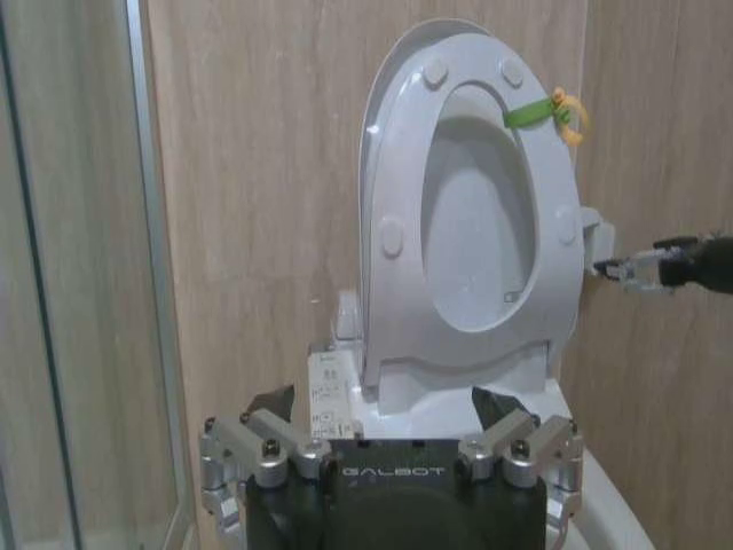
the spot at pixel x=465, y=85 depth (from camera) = 595 mm
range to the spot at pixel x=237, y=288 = 938 mm
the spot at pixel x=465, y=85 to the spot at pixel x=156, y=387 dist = 833 mm
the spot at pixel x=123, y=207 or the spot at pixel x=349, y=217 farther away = The spot at pixel x=349, y=217
